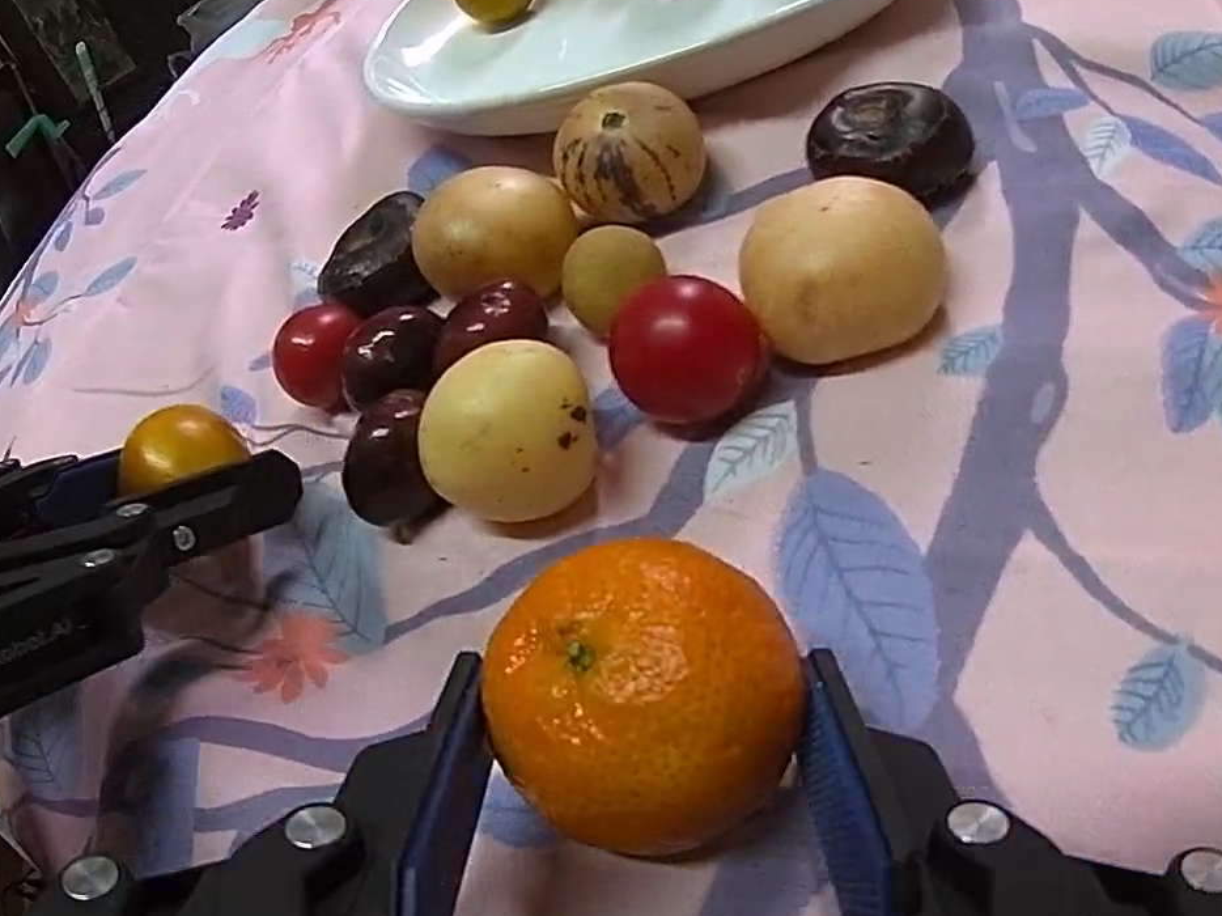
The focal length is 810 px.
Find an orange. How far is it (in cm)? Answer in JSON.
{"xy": [643, 691], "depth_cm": 9.8}
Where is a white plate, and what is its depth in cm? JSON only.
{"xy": [446, 71], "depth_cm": 32.0}
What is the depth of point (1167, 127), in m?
0.175
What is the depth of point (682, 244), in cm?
21.3
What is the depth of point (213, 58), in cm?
54.7
